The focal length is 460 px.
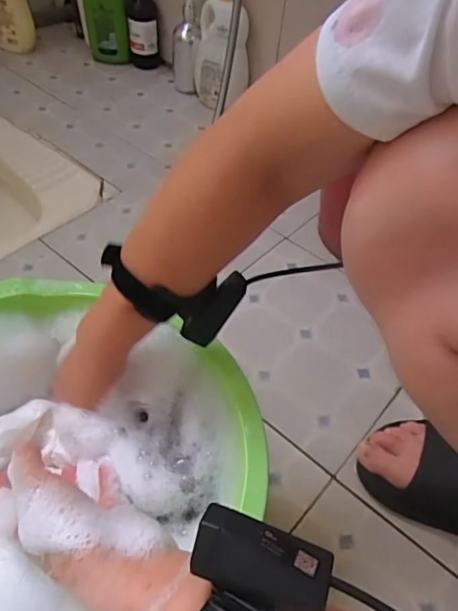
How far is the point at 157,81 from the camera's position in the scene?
114.3 centimetres

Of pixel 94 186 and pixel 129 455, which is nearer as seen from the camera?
pixel 129 455

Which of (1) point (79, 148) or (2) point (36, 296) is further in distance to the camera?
(1) point (79, 148)

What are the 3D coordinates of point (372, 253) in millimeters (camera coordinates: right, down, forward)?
(77, -27, 247)

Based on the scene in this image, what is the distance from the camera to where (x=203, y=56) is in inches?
39.37

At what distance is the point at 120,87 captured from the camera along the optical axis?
110.2 cm

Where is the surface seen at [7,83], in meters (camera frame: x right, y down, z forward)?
(-0.516, -0.512, 1.094)

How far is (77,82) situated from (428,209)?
1102mm

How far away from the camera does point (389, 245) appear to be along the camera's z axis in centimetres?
23.5

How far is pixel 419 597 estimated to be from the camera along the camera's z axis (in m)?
0.459

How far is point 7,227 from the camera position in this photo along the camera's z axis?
0.889 meters

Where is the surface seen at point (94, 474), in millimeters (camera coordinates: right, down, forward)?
(-120, 152, 403)

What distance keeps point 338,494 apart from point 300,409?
0.374 ft

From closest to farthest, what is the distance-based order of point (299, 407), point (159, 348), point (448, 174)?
1. point (448, 174)
2. point (159, 348)
3. point (299, 407)

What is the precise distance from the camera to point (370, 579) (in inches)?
18.37

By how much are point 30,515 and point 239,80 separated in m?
1.005

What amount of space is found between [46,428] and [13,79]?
983mm

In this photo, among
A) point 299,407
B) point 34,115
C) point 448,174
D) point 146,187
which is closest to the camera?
point 448,174

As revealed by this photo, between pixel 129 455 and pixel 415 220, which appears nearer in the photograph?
pixel 415 220

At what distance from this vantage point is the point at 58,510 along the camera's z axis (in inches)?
10.61

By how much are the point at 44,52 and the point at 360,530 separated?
1.296 metres

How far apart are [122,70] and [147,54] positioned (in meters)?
0.074

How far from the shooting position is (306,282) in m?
0.748
